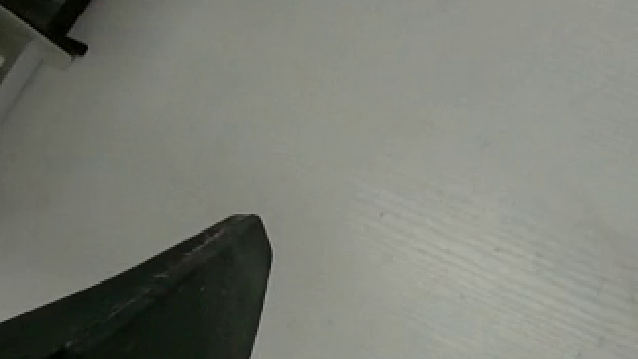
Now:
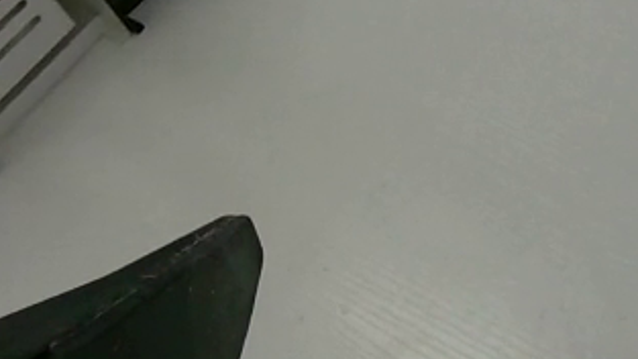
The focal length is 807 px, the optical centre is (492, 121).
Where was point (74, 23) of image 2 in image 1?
[3, 58]
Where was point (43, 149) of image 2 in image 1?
out of view
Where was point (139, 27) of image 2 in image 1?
[81, 47]
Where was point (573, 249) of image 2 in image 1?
[606, 272]
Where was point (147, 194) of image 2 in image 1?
[118, 249]
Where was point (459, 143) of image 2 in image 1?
[461, 155]
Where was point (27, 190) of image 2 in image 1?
out of view
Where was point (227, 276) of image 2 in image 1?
on the gripper
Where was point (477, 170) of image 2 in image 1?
[486, 185]
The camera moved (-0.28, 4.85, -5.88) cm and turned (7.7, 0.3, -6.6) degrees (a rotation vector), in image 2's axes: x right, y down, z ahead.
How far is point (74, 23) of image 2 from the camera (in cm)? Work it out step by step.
In image 1: (3, 58)
Lens distortion: too large to triangulate
Depth by eye ≈ 45.4 cm
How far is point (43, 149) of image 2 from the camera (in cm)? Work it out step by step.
In image 1: out of view, so can't triangulate
Depth by eye ≈ 43.6 cm
